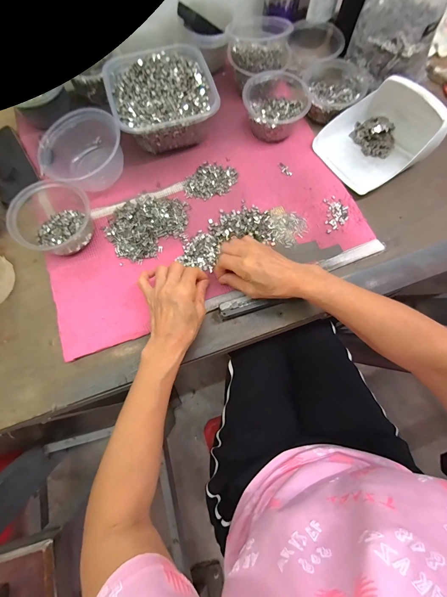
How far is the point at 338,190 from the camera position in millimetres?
478

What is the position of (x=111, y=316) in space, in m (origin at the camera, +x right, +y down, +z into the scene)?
(-0.170, 0.027, 0.410)

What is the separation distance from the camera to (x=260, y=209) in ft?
1.536

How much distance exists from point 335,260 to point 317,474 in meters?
0.313

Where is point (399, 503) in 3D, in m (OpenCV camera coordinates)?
(0.164, 0.191, 0.251)

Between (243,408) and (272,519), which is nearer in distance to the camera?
(272,519)

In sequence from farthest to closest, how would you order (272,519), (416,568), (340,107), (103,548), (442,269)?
(340,107)
(442,269)
(272,519)
(103,548)
(416,568)

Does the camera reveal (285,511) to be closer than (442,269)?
Yes

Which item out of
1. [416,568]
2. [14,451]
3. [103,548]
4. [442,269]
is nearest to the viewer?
[416,568]

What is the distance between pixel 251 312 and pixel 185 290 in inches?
4.65

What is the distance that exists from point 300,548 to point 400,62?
70.1cm

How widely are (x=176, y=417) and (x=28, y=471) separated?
1.481ft

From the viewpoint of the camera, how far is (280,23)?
475 millimetres

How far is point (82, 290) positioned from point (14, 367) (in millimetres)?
145

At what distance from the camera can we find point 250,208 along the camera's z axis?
1.524 ft

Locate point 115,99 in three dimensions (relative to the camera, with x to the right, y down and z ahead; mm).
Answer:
(-181, -332, 450)

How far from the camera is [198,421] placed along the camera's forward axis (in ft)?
3.317

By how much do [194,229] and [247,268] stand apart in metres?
0.148

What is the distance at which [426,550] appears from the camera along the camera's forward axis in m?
0.194

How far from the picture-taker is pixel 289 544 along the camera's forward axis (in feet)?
0.784

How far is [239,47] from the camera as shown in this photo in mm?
464

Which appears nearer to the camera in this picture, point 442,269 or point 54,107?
point 442,269

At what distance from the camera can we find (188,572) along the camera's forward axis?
2.727 ft
